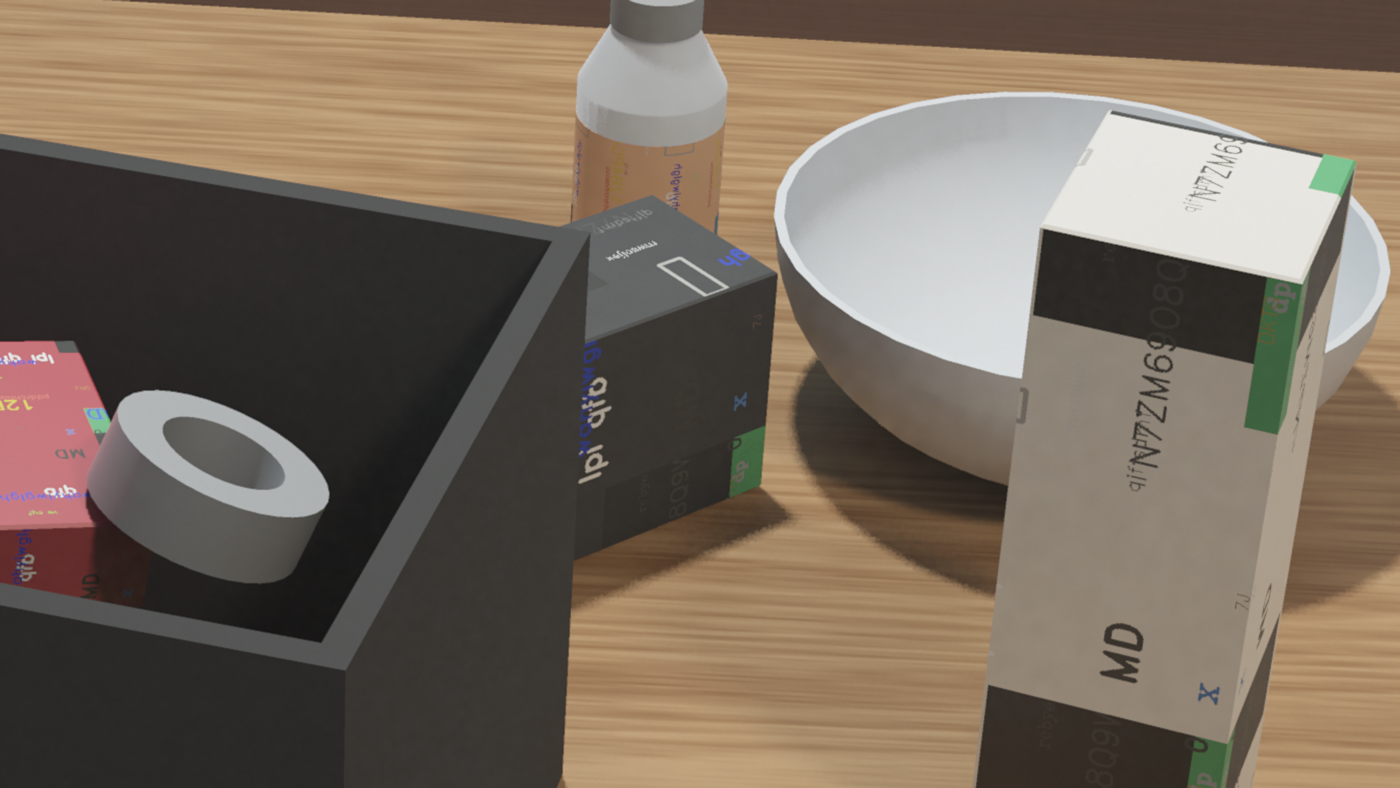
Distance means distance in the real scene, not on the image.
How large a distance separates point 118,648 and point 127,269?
0.677 feet

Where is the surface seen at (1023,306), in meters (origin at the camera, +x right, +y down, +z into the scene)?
(0.108, -0.029, 1.267)

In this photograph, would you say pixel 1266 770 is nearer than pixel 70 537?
No

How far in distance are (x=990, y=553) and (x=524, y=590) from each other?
240 millimetres

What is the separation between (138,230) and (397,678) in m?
0.194

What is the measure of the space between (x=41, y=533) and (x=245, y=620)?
0.464 feet

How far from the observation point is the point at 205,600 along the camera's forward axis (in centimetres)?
103.6

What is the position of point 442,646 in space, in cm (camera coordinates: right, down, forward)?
(-5.9, 5.8, 87.6)

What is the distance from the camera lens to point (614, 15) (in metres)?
1.222

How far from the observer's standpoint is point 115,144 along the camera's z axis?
1.347m

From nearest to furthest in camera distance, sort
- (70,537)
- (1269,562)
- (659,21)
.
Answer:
(70,537) → (1269,562) → (659,21)

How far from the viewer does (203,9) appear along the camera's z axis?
1.445 meters

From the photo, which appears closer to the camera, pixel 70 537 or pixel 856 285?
pixel 70 537

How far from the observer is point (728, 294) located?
1.129 metres

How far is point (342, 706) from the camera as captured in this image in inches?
31.34

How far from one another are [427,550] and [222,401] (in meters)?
0.173

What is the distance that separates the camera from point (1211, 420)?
924 mm

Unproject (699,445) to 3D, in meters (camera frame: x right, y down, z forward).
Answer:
(0.000, 0.016, 1.151)

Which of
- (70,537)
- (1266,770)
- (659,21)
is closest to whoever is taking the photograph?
(70,537)

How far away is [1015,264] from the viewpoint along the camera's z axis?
1273mm

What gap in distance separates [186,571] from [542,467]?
13.2 cm

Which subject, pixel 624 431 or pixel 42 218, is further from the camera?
pixel 624 431

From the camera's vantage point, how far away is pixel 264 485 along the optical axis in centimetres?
92.9
